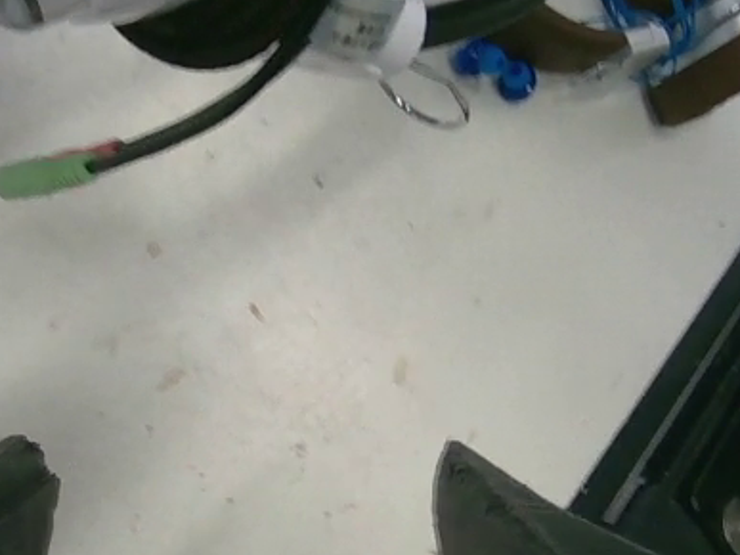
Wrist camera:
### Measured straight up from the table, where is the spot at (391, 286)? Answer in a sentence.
Its height is 0.0 cm.

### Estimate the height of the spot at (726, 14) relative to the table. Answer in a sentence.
Its height is 5.6 cm.

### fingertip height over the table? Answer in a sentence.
I'd estimate 12.1 cm.

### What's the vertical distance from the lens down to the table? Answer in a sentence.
The camera is at 25.5 cm.

